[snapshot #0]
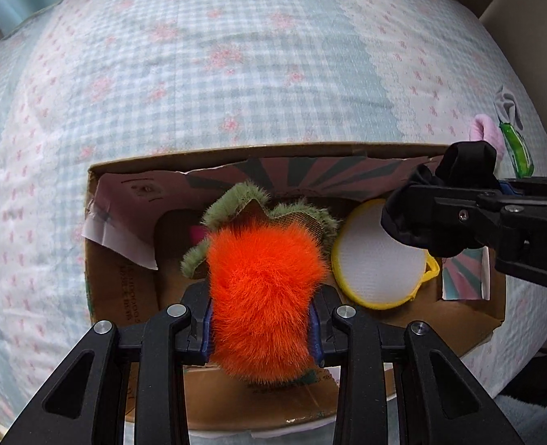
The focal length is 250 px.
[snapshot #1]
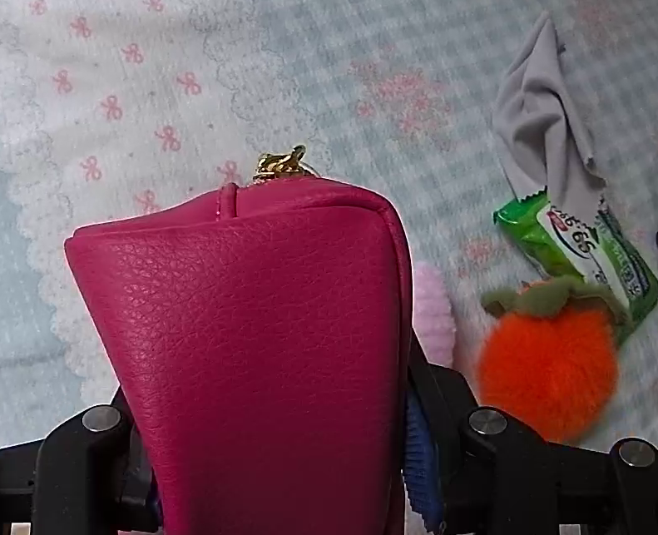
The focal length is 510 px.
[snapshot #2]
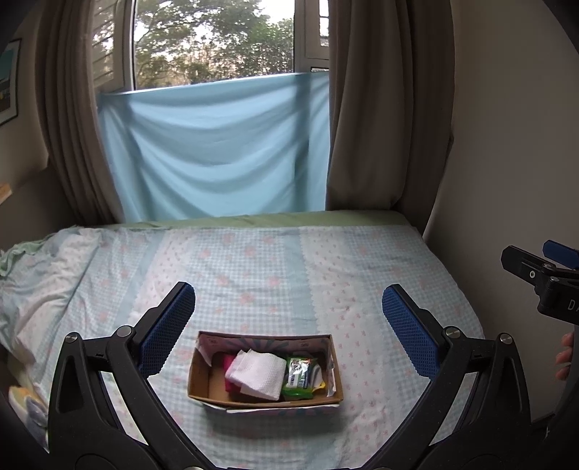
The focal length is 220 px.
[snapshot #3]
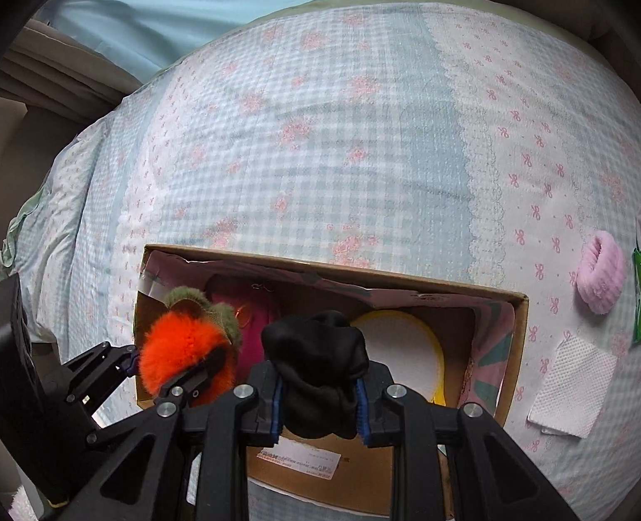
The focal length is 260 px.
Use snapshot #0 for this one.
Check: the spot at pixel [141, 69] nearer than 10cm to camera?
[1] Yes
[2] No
2
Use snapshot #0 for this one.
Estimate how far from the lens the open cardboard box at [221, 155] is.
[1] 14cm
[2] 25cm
1
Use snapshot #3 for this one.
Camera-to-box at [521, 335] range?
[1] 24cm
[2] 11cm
2
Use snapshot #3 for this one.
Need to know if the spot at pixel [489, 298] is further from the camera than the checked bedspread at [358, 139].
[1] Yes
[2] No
2
